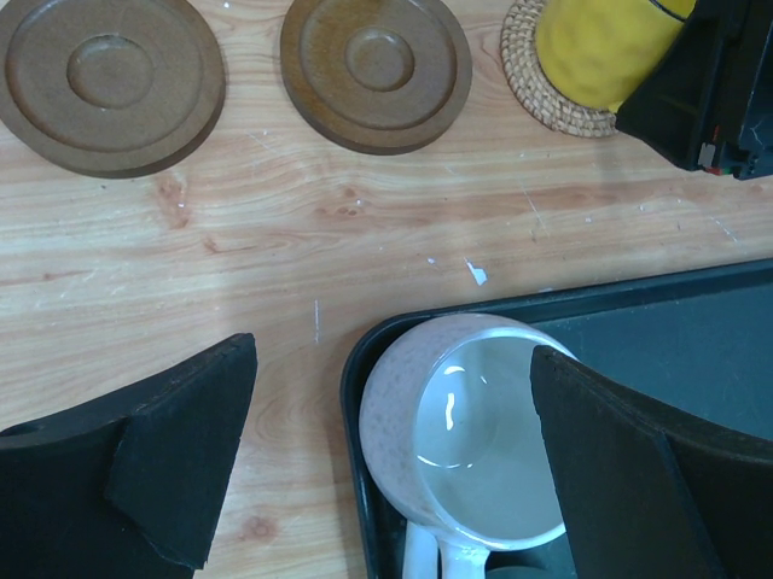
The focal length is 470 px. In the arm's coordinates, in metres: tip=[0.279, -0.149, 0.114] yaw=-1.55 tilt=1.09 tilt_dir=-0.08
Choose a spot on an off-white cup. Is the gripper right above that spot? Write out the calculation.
Off-white cup: at (472, 433)
Going straight down, the gripper lands at: (361, 366)
Error right in the picture ≈ 0.061 m
Error up in the picture ≈ -0.032 m
Picture right, in the arm's axes = (cos(yaw), sin(yaw)) = (cos(-1.55), sin(-1.55)) = (0.021, -1.000)
Picture up, in the arm's axes = (-sin(yaw), cos(yaw)) = (1.000, 0.021)
Move = error right × picture right + error up × picture up = 0.061 × (0.021, -1.000) + (-0.032) × (1.000, 0.021) = (-0.031, -0.062) m
New position = tip + move = (0.279, -0.149) + (-0.031, -0.062) = (0.248, -0.211) m
Distance to move = √((-0.031)² + (-0.062)²) = 0.069 m
Lined up (within 0.02 m)? 0.069 ≥ 0.02, so no
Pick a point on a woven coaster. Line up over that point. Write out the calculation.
Woven coaster: at (546, 94)
Going straight down, the gripper lands at: (361, 366)
Error right in the picture ≈ 0.108 m
Error up in the picture ≈ 0.169 m
Picture right, in the arm's axes = (cos(yaw), sin(yaw)) = (cos(-1.55), sin(-1.55)) = (0.021, -1.000)
Picture up, in the arm's axes = (-sin(yaw), cos(yaw)) = (1.000, 0.021)
Move = error right × picture right + error up × picture up = 0.108 × (0.021, -1.000) + 0.169 × (1.000, 0.021) = (0.171, -0.104) m
New position = tip + move = (0.279, -0.149) + (0.171, -0.104) = (0.450, -0.253) m
Distance to move = √(0.171² + (-0.104)²) = 0.200 m
Lined up before moving (within 0.02 m)? 0.200 ≥ 0.02, so no
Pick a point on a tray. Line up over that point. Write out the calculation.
Tray: at (676, 326)
Going straight down, the gripper lands at: (361, 366)
Error right in the picture ≈ 0.194 m
Error up in the picture ≈ 0.031 m
Picture right, in the arm's axes = (cos(yaw), sin(yaw)) = (cos(-1.55), sin(-1.55)) = (0.021, -1.000)
Picture up, in the arm's axes = (-sin(yaw), cos(yaw)) = (1.000, 0.021)
Move = error right × picture right + error up × picture up = 0.194 × (0.021, -1.000) + 0.031 × (1.000, 0.021) = (0.035, -0.193) m
New position = tip + move = (0.279, -0.149) + (0.035, -0.193) = (0.314, -0.342) m
Distance to move = √(0.035² + (-0.193)²) = 0.196 m
Lined up before moving (within 0.02 m)? 0.196 ≥ 0.02, so no
